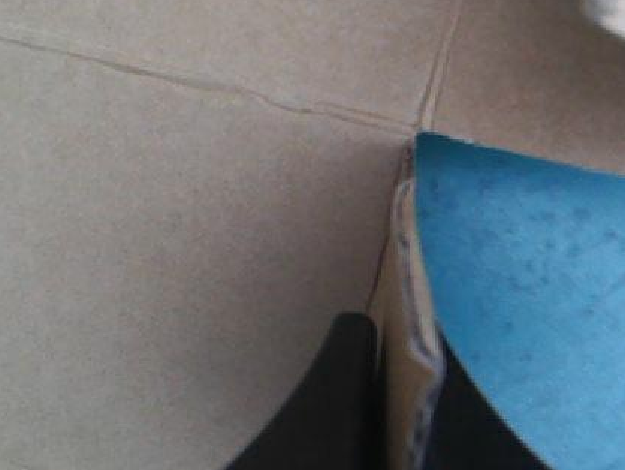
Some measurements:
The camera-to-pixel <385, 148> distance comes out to 199 millimetres.
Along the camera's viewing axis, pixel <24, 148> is 211 millimetres out.
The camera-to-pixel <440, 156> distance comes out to 192 millimetres.
